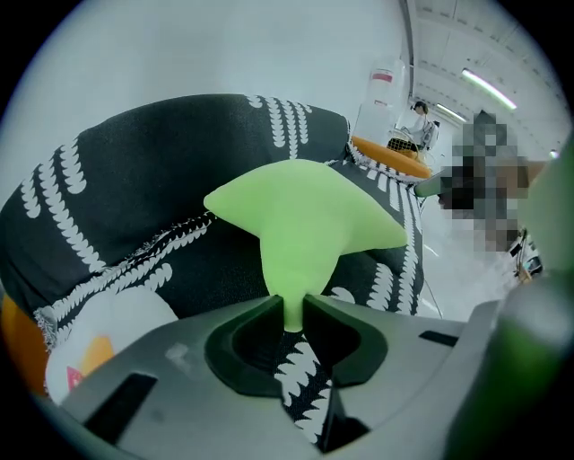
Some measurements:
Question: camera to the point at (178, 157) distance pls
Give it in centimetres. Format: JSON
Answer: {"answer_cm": 22.0}

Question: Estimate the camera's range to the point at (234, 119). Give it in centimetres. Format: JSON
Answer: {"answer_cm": 27.5}

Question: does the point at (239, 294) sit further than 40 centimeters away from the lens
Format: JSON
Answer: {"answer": false}

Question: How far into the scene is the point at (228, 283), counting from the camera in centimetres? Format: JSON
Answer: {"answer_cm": 19.6}

